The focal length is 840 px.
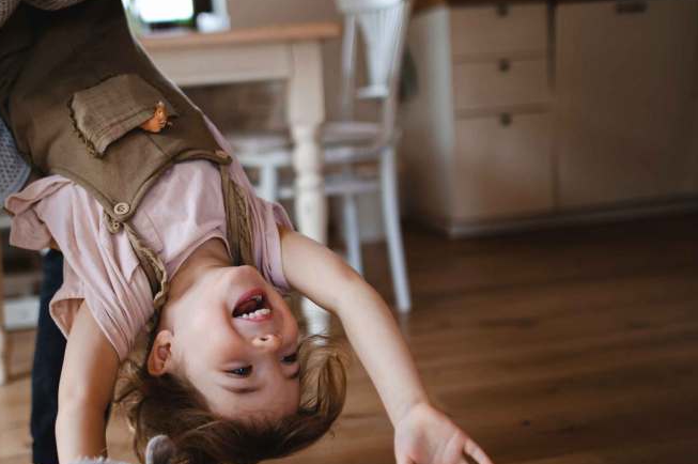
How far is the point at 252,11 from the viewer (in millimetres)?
3602

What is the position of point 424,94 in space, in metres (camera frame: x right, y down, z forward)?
(0.31, -0.57, 3.57)

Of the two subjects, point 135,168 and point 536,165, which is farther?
point 536,165

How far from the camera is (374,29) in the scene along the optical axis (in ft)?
8.84

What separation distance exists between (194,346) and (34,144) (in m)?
0.30

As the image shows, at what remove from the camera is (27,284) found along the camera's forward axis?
278 centimetres

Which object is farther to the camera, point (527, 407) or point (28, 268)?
point (28, 268)

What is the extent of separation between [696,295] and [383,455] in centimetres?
133

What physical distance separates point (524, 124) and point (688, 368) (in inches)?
69.8

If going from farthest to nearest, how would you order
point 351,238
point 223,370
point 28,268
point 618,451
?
point 28,268
point 351,238
point 618,451
point 223,370

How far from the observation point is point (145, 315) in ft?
3.04

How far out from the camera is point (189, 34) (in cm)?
204

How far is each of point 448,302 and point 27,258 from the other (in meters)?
1.82

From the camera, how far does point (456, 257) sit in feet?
10.3

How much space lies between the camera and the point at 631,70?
3564 mm

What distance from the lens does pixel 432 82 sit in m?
3.48

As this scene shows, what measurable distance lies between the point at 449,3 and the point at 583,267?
114 centimetres

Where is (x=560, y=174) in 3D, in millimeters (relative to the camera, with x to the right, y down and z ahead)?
(848, -229, 3560)

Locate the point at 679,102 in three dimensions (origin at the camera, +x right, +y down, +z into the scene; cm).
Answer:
(133, -52, 364)

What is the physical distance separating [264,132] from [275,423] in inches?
77.8

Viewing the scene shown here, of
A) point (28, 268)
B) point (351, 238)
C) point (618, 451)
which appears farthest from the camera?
point (28, 268)

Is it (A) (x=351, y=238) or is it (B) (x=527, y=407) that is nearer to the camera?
(B) (x=527, y=407)

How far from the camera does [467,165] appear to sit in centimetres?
343
